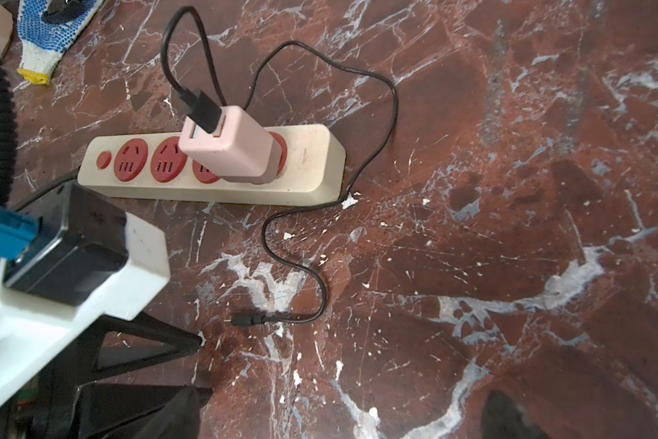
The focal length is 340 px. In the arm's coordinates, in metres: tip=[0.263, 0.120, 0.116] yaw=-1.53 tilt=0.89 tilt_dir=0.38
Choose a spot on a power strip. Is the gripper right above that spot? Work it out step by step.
Power strip: at (138, 165)
Going straight down, the gripper lands at: (414, 376)
Gap right in the picture ≈ -0.209 m
Gap up in the picture ≈ 0.144 m
Picture right, in the arm's axes = (cos(yaw), sin(yaw)) = (cos(-1.53), sin(-1.53)) = (0.041, -0.999)
Picture up, in the arm's axes = (-sin(yaw), cos(yaw)) = (0.999, 0.041)
Move = gap right × picture right + gap up × picture up = -0.209 × (0.041, -0.999) + 0.144 × (0.999, 0.041) = (0.135, 0.215) m
Goal = tip + move = (0.263, 0.120) + (0.135, 0.215) = (0.398, 0.335) m
Length of the move = √(0.135² + 0.215²) = 0.254 m
Lined up (within 0.02 m)? 0.254 ≥ 0.02, so no
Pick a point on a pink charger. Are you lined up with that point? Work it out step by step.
Pink charger: at (239, 151)
Going straight down, the gripper lands at: (414, 376)
Gap right in the picture ≈ -0.074 m
Gap up in the picture ≈ 0.107 m
Picture right, in the arm's axes = (cos(yaw), sin(yaw)) = (cos(-1.53), sin(-1.53)) = (0.041, -0.999)
Picture up, in the arm's axes = (-sin(yaw), cos(yaw)) = (0.999, 0.041)
Move = gap right × picture right + gap up × picture up = -0.074 × (0.041, -0.999) + 0.107 × (0.999, 0.041) = (0.104, 0.078) m
Goal = tip + move = (0.263, 0.120) + (0.104, 0.078) = (0.367, 0.198) m
Length of the move = √(0.104² + 0.078²) = 0.130 m
Lined up (within 0.02 m)? 0.130 ≥ 0.02, so no
